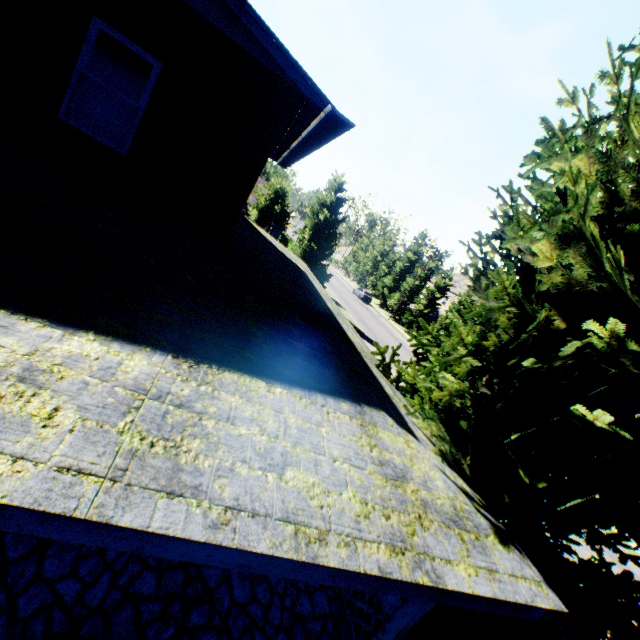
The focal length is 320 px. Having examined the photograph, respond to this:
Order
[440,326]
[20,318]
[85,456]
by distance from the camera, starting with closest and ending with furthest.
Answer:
[85,456]
[20,318]
[440,326]

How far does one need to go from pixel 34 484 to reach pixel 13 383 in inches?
31.0

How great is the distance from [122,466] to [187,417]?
0.65 metres

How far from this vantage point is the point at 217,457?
8.88 feet

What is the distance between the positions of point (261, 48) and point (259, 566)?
7116 millimetres

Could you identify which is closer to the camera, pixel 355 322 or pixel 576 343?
pixel 576 343

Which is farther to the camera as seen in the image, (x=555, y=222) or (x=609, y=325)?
(x=555, y=222)

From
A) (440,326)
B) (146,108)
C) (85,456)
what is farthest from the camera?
(440,326)

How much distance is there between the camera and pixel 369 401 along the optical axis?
4828mm

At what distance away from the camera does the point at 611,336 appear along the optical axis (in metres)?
3.58

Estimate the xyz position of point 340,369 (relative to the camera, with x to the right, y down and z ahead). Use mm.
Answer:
(325, 786, 5078)

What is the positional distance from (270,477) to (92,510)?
1.32 metres

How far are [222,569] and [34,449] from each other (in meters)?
4.27

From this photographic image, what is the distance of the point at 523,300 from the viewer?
4715 mm

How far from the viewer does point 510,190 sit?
618 centimetres

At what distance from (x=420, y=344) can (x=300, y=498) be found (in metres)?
5.48

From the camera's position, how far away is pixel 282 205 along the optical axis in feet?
106

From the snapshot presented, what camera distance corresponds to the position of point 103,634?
3.69 metres

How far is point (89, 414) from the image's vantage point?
2385 millimetres

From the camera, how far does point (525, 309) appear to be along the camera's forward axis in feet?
16.5

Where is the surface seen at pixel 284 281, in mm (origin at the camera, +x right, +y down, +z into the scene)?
(-893, -968, 8047)

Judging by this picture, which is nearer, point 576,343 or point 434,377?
point 576,343

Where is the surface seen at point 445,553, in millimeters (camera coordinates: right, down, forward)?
(1309, 2436, 3338)
